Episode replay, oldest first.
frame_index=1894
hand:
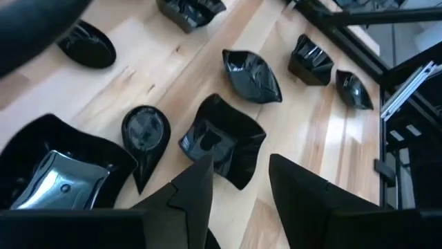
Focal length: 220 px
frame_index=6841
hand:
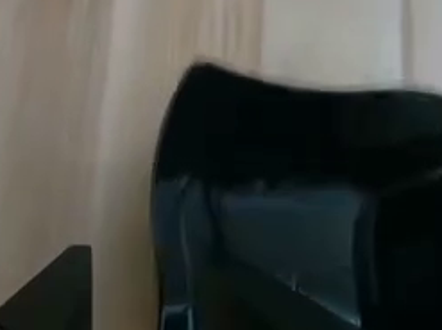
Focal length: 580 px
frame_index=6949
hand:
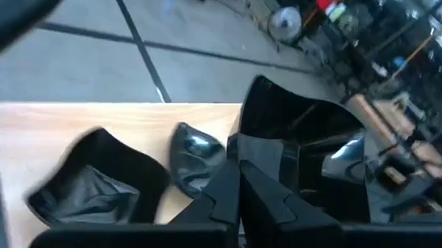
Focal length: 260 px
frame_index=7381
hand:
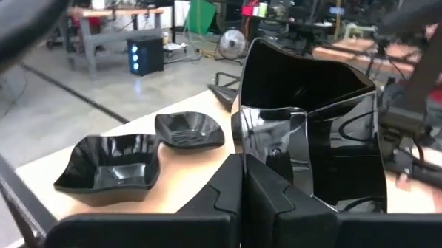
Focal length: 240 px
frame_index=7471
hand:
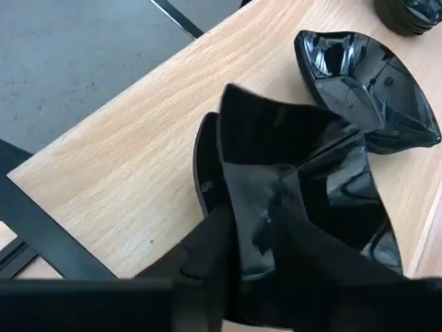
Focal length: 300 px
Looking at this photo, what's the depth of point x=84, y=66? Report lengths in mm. Approx. 1251 mm.
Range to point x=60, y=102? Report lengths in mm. Approx. 1164 mm.
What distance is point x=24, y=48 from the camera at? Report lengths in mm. Approx. 1203 mm.
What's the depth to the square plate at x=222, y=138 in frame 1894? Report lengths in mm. Approx. 276 mm.
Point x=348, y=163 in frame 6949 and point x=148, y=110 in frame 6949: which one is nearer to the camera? Point x=348, y=163 in frame 6949.
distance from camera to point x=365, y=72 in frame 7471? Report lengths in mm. Approx. 197 mm.
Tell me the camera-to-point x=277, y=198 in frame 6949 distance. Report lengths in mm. Approx. 71 mm.
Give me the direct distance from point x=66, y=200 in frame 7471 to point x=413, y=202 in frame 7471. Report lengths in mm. Approx. 207 mm.
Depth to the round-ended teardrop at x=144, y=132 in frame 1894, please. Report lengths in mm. Approx. 233 mm.
